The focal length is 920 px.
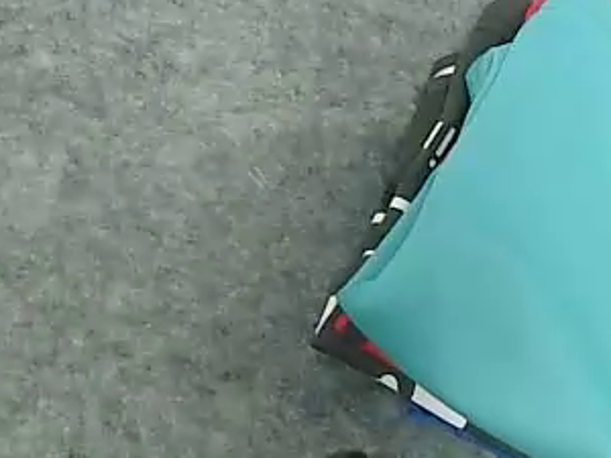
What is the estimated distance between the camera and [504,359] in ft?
0.915

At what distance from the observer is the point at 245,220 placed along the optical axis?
34.5 cm

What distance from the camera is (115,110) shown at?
0.346 m

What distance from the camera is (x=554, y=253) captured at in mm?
292

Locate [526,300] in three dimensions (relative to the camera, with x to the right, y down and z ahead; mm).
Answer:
(70, 22, 285)

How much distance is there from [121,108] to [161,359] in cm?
9.2

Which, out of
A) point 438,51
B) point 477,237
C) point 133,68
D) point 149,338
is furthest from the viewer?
point 438,51

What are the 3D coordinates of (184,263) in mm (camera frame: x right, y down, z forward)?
(-42, 13, 334)

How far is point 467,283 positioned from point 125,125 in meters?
0.139

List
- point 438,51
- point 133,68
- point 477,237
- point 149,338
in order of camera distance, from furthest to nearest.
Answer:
point 438,51 → point 133,68 → point 149,338 → point 477,237

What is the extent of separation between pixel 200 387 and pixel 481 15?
0.183m

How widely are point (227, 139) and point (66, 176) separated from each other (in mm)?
58

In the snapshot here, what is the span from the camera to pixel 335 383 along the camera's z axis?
0.333 m

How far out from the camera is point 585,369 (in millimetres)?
278

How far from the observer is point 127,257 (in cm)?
33.0

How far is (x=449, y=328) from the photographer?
0.281m

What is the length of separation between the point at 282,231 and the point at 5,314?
98mm

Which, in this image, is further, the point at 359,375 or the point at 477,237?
the point at 359,375

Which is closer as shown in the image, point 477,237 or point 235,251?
point 477,237

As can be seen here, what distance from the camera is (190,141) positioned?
0.350m

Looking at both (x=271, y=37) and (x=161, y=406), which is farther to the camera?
(x=271, y=37)

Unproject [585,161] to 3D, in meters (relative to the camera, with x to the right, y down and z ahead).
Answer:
(0.095, -0.023, 0.307)

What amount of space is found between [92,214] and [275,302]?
6.9 cm
